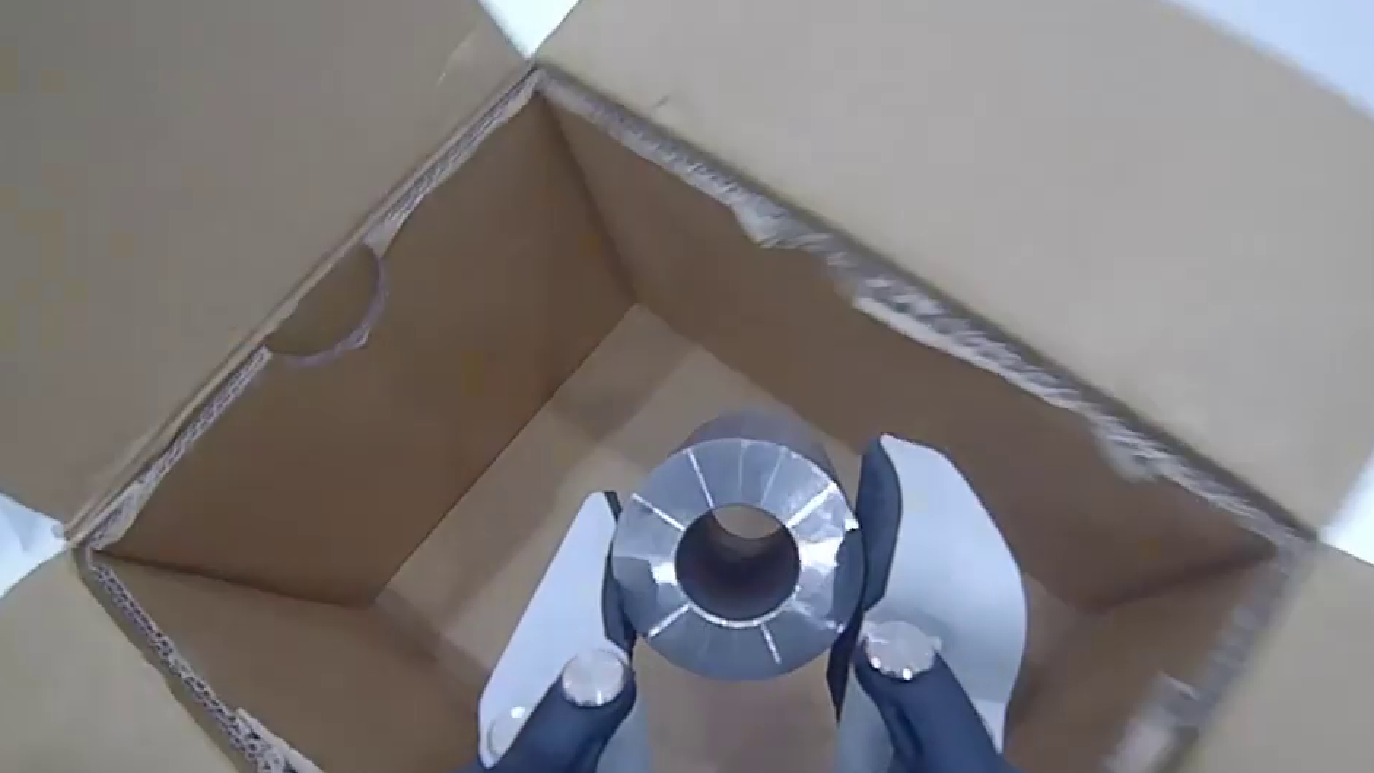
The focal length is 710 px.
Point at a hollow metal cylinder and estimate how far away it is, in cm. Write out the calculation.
Location: (808, 579)
Endpoints: (611, 555), (861, 555)
Apparent span = 861 − 611 = 250 px
Physical span ≈ 3.6 cm
Distance = focal length × physical span / apparent span = 710 × 3.6 / 250 = 10.2 cm
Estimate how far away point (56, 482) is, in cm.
20.7
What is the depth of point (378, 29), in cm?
22.3
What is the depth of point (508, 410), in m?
0.364
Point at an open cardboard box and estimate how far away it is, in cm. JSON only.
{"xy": [877, 136], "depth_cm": 22.7}
